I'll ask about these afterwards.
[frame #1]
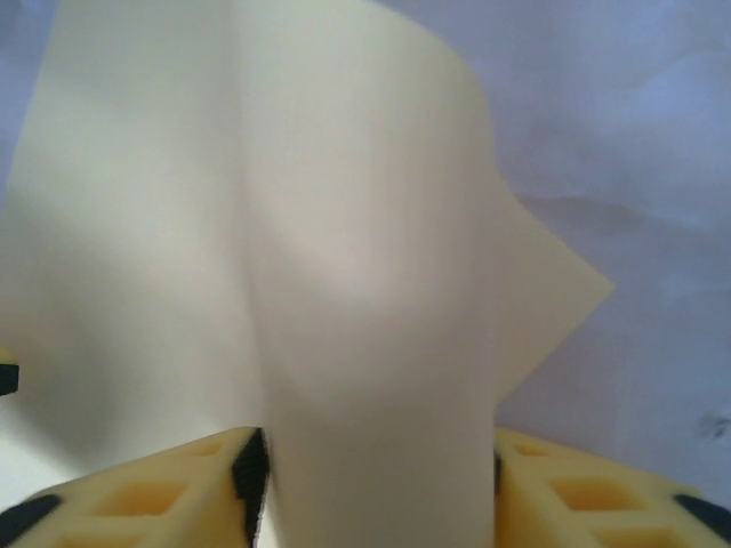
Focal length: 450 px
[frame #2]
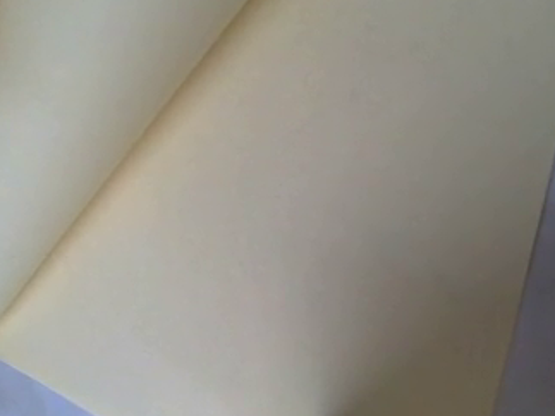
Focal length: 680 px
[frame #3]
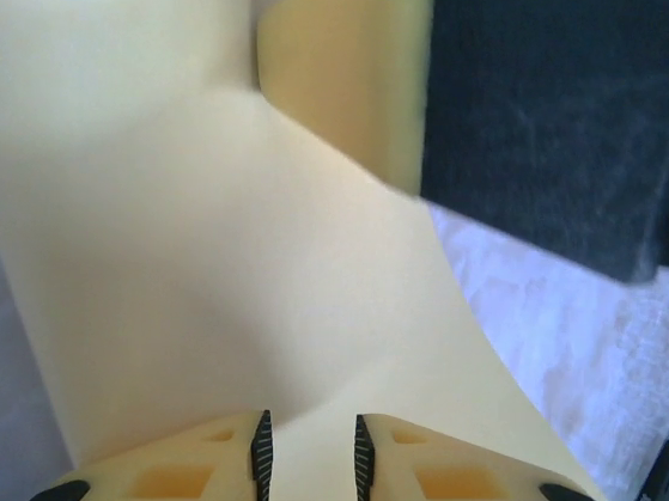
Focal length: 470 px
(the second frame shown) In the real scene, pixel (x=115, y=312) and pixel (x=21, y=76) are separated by 4 cm, point to point.
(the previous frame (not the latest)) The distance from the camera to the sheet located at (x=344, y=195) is 8 cm.
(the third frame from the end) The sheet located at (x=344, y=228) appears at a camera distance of 8 cm.
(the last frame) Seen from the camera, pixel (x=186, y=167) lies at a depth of 8 cm.
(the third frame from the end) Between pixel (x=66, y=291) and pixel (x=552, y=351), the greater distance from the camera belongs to pixel (x=66, y=291).
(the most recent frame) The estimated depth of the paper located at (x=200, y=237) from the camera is 8 cm.
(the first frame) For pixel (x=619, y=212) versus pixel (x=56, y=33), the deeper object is pixel (x=56, y=33).
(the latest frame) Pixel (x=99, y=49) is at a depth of 7 cm.
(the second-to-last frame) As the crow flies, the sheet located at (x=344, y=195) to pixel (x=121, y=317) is 5 cm.
